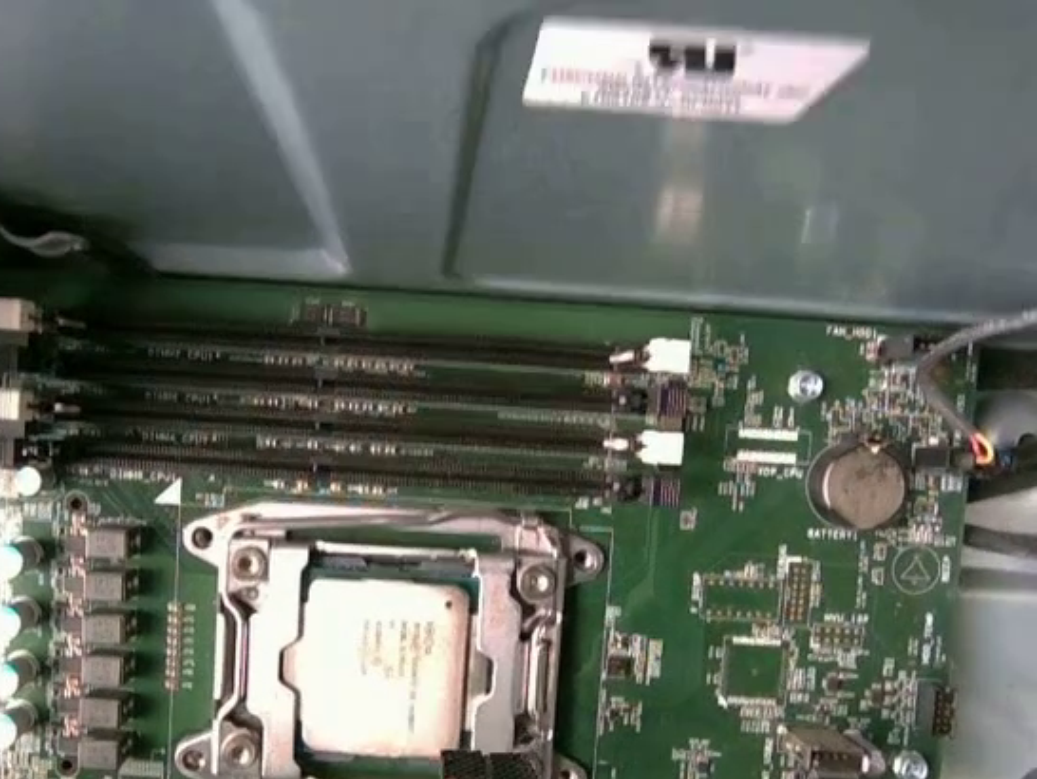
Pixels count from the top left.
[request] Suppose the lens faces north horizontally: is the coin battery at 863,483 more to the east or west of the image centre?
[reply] East.
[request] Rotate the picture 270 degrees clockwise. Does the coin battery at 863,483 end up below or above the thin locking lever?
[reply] Above.
